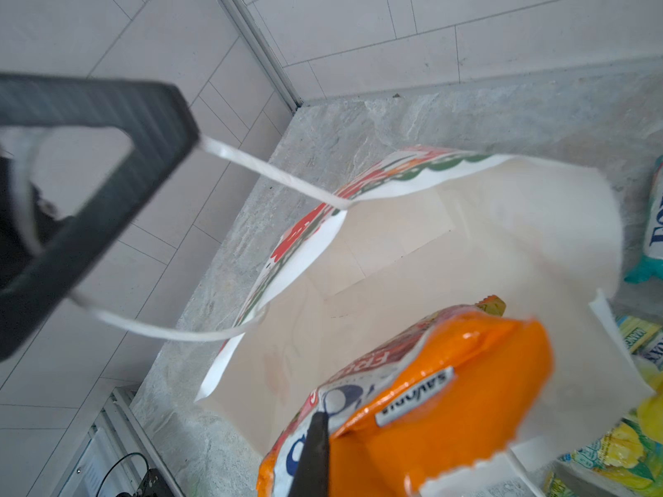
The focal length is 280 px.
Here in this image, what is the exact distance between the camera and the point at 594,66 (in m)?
0.396

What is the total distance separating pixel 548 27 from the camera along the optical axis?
1.293 feet

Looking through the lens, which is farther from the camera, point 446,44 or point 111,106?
point 446,44

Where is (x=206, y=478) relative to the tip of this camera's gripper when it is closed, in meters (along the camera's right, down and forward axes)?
(-0.176, 0.250, 0.285)

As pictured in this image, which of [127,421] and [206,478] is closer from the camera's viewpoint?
[206,478]

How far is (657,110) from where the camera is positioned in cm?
32.5

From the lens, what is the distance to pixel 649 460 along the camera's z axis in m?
0.191

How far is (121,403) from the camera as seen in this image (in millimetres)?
527

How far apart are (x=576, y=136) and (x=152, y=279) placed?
734 millimetres

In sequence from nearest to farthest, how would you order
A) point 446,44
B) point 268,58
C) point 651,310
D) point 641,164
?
point 651,310 < point 641,164 < point 446,44 < point 268,58

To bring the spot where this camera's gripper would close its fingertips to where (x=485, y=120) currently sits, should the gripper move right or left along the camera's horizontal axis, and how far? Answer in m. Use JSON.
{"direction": "right", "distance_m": 0.229}

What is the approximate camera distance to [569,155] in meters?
0.346

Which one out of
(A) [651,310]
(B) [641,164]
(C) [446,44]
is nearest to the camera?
(A) [651,310]

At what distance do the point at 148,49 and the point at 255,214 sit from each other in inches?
12.46

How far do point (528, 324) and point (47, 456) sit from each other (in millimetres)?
797

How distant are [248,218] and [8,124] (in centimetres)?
55.1

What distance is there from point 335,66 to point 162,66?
0.329m

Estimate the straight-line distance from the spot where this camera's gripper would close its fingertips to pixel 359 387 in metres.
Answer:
0.020

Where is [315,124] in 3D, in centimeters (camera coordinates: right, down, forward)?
(-3.8, -25.4, 63.9)

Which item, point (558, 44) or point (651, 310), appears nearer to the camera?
point (651, 310)

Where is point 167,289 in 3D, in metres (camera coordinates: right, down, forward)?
(-0.358, 0.086, 0.601)

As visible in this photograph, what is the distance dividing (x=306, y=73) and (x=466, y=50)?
34.0 cm

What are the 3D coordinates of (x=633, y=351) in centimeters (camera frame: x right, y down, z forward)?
(24.1, 7.7, 22.0)

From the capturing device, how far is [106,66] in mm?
474

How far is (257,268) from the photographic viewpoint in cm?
51.9

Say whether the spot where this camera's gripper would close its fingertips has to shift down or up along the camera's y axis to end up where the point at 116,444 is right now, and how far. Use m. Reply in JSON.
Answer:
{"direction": "down", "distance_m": 0.278}

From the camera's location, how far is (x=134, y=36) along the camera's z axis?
0.494m
